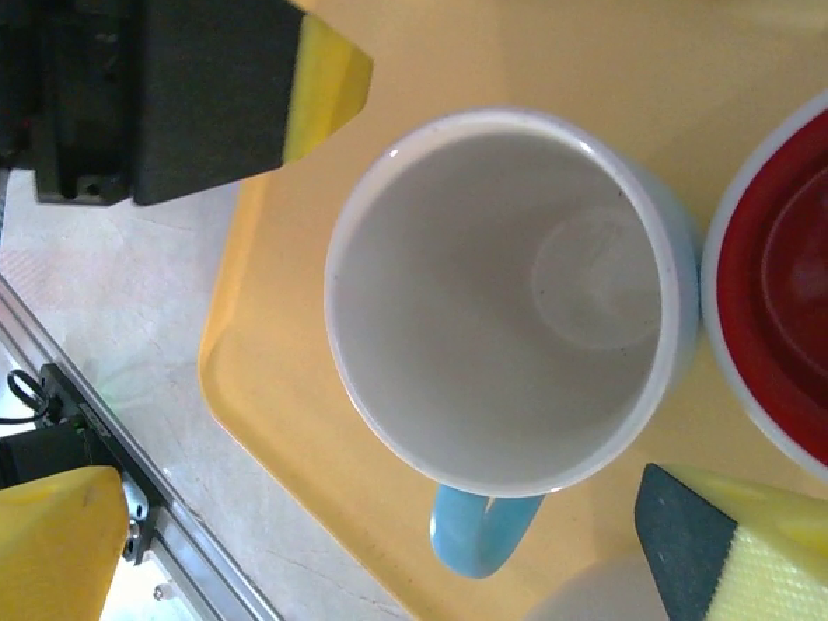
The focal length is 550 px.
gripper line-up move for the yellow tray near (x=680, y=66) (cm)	right: 9.9 and up: 5.8
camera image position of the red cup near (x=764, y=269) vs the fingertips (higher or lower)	higher
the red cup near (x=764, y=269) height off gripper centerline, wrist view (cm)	up: 0.6
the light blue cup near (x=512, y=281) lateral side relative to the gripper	right
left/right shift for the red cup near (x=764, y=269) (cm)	right: 11.3
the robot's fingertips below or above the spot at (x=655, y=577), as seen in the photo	above
